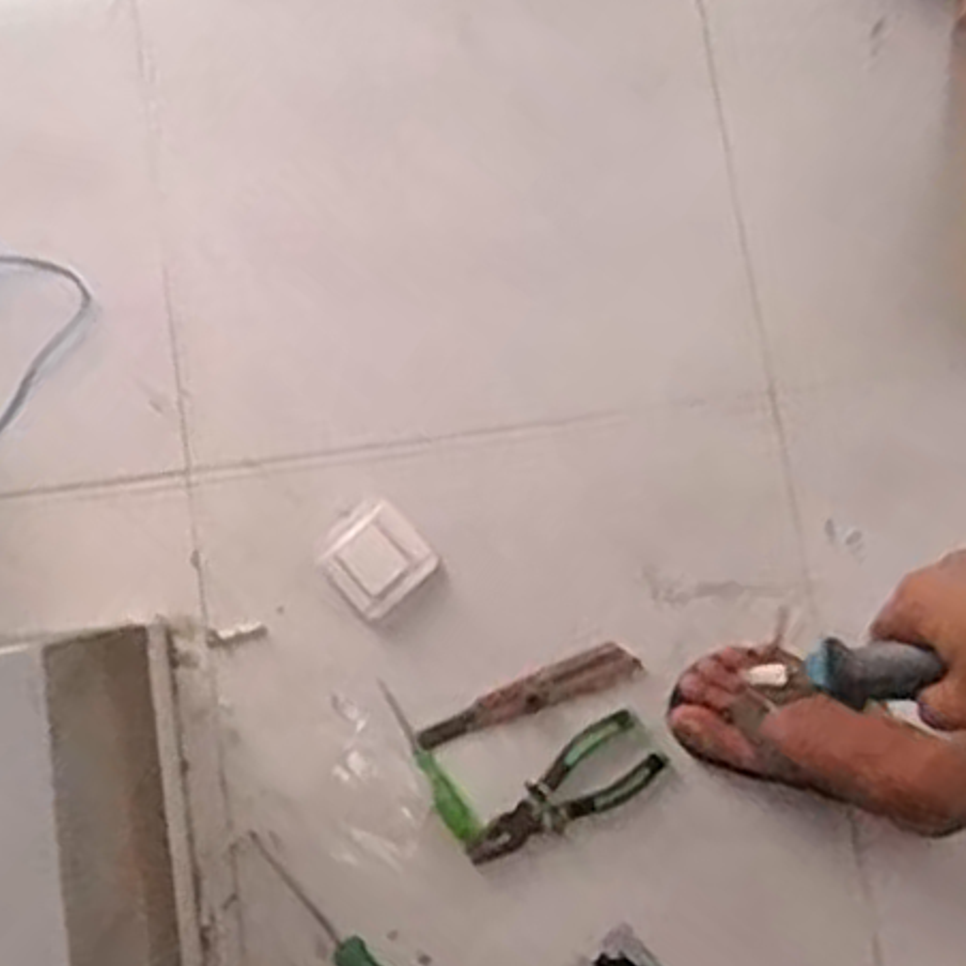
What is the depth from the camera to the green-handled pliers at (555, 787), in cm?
115.4
